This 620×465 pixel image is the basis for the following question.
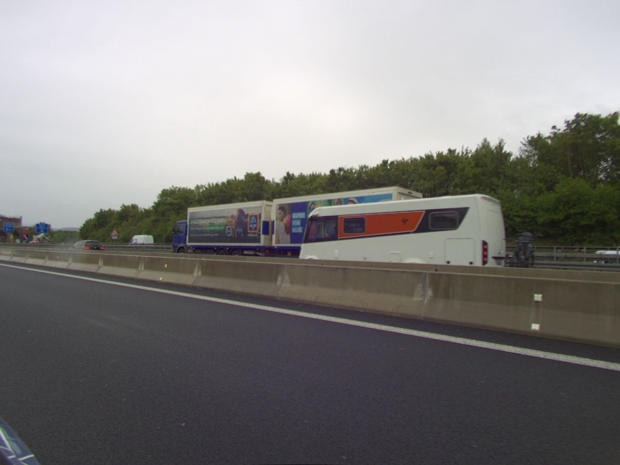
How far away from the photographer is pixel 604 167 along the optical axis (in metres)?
44.0

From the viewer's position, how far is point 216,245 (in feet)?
81.3

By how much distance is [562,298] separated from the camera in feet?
18.3

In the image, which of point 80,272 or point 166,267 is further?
point 80,272

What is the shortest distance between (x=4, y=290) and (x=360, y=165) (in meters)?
50.6

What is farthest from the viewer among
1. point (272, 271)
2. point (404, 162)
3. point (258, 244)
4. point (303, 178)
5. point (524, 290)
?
point (303, 178)

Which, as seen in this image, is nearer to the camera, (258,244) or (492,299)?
(492,299)

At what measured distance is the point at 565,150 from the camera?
134 feet

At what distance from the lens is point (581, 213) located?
945 cm

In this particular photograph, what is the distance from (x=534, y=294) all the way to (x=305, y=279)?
14.6 feet

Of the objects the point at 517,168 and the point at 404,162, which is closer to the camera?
the point at 517,168

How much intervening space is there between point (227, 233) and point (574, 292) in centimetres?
2056

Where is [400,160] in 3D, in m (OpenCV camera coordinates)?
(13.37, -10.40, 57.86)

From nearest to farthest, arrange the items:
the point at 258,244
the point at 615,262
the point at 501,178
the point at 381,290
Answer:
the point at 381,290, the point at 615,262, the point at 258,244, the point at 501,178

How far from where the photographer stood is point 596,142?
37.5 metres

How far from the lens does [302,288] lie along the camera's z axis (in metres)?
8.60

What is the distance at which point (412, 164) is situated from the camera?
5651 cm

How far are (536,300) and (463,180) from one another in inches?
1691

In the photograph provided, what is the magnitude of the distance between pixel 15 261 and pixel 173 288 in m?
19.2

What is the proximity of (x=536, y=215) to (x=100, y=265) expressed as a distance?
1611 cm

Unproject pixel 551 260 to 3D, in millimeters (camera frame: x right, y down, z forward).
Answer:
(5896, 670, 9597)

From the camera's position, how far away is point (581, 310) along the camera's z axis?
541cm

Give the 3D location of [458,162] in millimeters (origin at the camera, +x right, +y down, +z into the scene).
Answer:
(19838, -8994, 51957)
